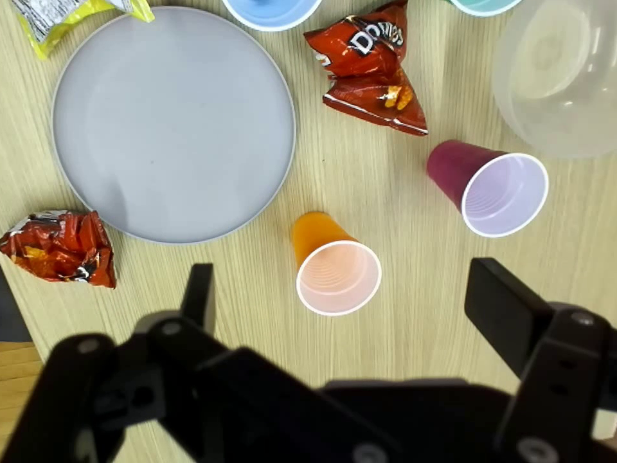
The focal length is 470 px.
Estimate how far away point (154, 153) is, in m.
0.538
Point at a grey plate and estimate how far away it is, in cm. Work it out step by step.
Location: (174, 128)
Edge pixels: (52, 125), (295, 125)
Span in pixels = 295 - 52 = 243 px
Real span ≈ 26.8 cm
Depth = focal length × real span / span in pixels = 470 × 26.8 / 243 = 51.8 cm
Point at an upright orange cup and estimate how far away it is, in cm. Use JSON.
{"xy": [310, 240], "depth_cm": 52.2}
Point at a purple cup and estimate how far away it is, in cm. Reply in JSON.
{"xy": [454, 171], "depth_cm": 51.0}
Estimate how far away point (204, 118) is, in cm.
52.7
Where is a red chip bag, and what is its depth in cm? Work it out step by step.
Location: (59, 247)
Edge pixels: (55, 281), (62, 210)
Span in pixels = √((62 - 55)² + (281 - 210)²) = 71 px
Real span ≈ 8.0 cm
Depth = focal length × real span / span in pixels = 470 × 8.0 / 71 = 53.0 cm
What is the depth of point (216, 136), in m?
0.537
